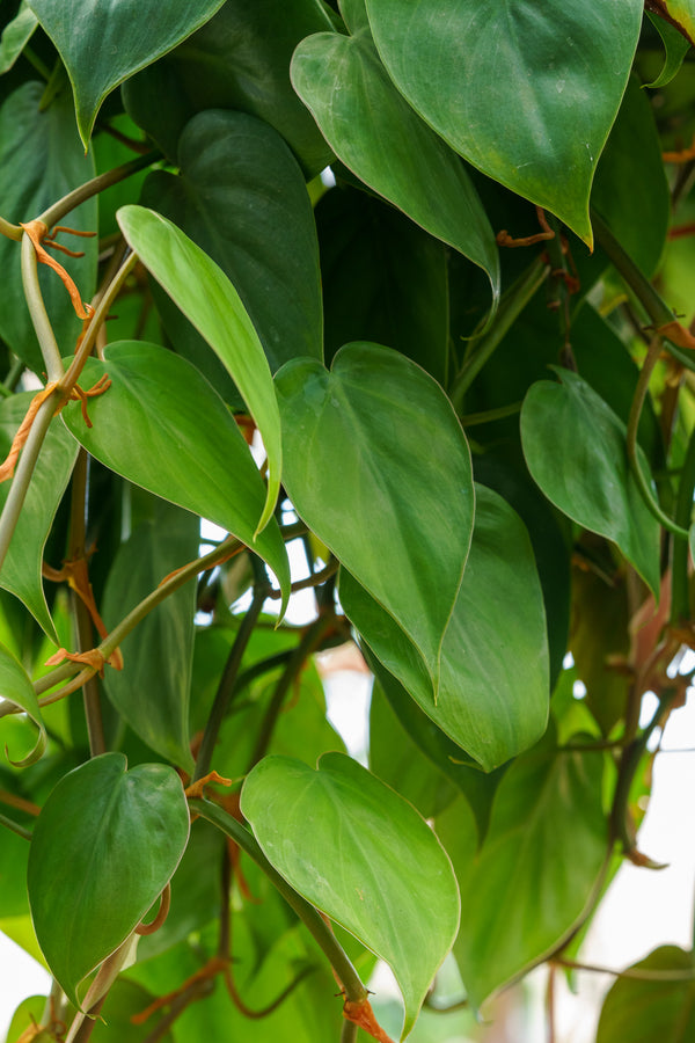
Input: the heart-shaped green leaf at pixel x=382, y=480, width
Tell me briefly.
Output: Around 51 mm, I'd say.
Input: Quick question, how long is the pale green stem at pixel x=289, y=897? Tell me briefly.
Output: Roughly 74 mm at its longest.
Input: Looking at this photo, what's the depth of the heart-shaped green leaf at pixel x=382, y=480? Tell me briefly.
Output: Close to 414 mm.
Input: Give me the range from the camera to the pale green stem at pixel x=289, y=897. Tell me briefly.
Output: Looks like 432 mm.
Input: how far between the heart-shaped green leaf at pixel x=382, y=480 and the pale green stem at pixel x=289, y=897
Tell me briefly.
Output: roughly 126 mm
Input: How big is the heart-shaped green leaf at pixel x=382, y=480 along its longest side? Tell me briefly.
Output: Around 98 mm, longest side.
